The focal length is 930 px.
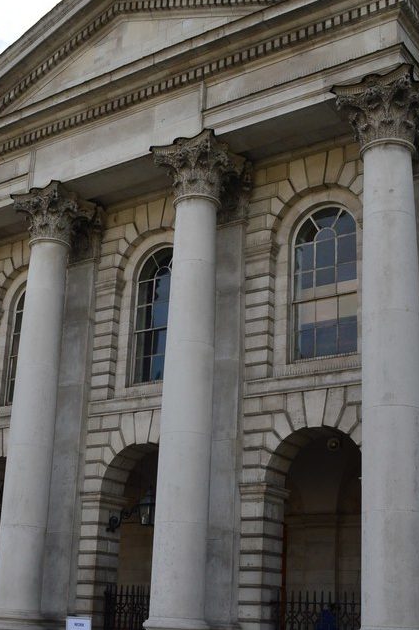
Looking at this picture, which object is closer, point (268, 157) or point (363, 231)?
point (363, 231)

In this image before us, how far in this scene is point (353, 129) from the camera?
17990mm

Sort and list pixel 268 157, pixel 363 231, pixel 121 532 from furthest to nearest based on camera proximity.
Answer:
pixel 121 532, pixel 268 157, pixel 363 231

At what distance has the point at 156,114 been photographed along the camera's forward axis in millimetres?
20964

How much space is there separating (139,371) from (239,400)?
3.59m

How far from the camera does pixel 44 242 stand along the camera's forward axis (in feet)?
72.6

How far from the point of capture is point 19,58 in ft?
79.1

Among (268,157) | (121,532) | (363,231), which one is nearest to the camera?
(363,231)

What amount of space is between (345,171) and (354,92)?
227 cm

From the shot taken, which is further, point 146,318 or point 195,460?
point 146,318

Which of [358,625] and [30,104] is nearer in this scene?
[358,625]

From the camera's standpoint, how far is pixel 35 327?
21.5 metres

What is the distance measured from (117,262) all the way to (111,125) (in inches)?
127

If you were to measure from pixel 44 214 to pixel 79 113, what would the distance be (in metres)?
2.48

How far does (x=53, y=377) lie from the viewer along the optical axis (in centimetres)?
2133

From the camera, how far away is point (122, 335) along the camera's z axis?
22326mm

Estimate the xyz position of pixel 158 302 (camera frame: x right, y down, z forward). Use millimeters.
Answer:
(-1222, -293, 22332)

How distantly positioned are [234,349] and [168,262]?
385 centimetres

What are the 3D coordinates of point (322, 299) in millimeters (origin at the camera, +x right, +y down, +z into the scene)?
(2312, -307, 19367)

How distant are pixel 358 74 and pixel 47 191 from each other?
7.95m

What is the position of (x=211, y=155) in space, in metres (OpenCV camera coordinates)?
(0.03, -3.28, 19.62)

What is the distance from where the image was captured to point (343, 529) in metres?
22.1

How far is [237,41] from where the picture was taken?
19517 millimetres
